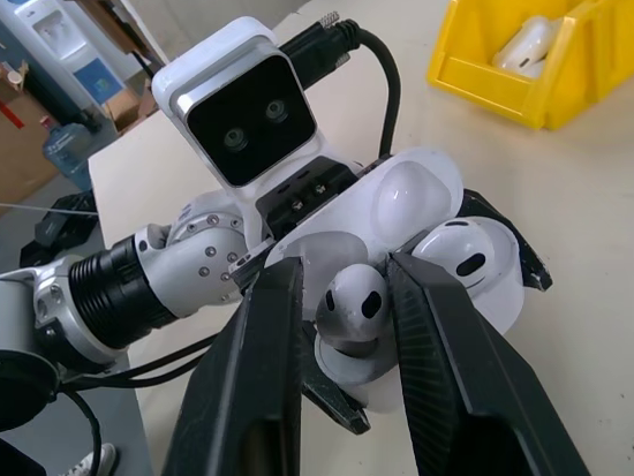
[request] I'd like the distance from the camera to the white case at [421, 228]. (in metres) Digits only.
[reply] 0.119
[request] As seen in the photo, which lies farther from the camera: the surface at [247, 324] or the surface at [131, 255]?
[reply] surface at [131, 255]
[request] checking depth order, the surface at [118, 344] or the surface at [370, 189] nearer the camera?
[reply] surface at [370, 189]
[request] Checking: how far is the white case at [421, 228] from the surface at [118, 344] (metres)? Digits only.
[reply] 0.201
[request] how far away is the surface at [429, 462] from the camera in this shot
(in metres) Digits only.
[reply] 0.070
[request] Which one's further back, the surface at [91, 291] or the surface at [336, 252]?
[reply] surface at [91, 291]
[request] What is the true 3D distance from the surface at [429, 462] to the surface at [91, 291] (metres)? Digits only.
[reply] 0.217
[request] How far is the surface at [247, 324] located from the surface at [336, 252] (metres)? Digits only.
[reply] 0.050
